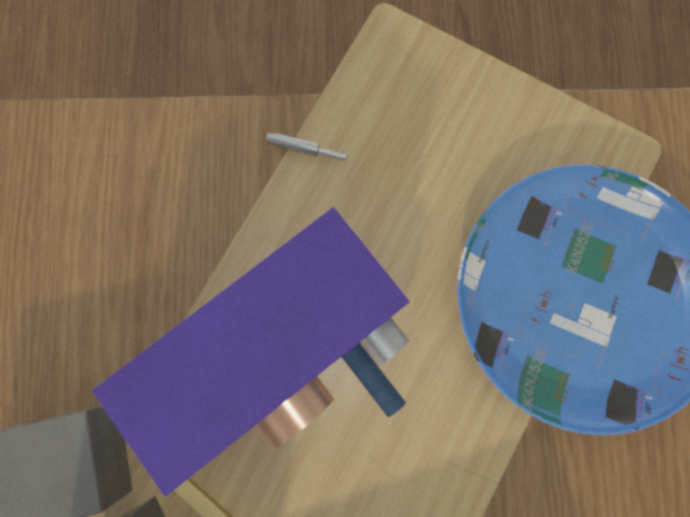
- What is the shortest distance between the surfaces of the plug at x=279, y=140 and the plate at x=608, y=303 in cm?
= 8.6
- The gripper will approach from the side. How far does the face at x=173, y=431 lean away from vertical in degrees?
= 90
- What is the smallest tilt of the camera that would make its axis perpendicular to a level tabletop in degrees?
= 9
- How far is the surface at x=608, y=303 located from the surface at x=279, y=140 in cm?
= 21.6
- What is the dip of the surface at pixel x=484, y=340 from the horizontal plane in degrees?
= 30
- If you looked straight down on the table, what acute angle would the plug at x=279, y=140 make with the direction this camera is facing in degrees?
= 73
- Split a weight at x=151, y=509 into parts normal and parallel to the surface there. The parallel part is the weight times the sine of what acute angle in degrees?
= 90
